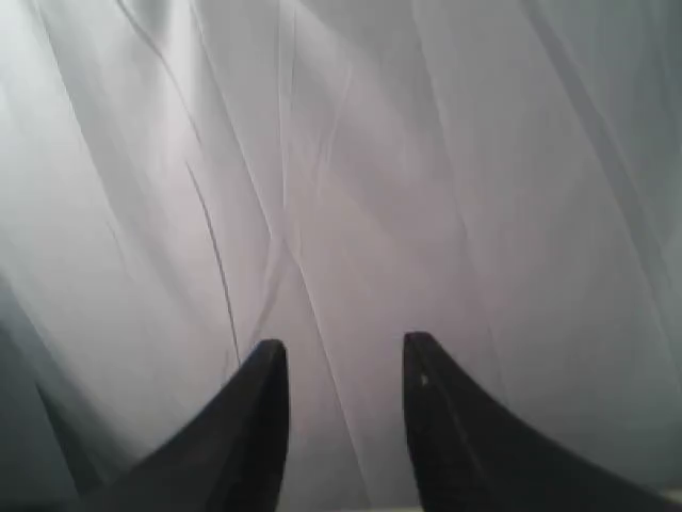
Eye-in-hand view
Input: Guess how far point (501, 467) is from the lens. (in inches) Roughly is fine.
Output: 3
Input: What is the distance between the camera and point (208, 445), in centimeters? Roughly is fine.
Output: 8
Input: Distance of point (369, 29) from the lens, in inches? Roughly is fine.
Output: 9
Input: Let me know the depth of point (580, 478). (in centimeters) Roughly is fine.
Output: 6
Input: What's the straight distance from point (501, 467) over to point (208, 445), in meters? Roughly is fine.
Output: 0.04
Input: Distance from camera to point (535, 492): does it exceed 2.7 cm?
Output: yes
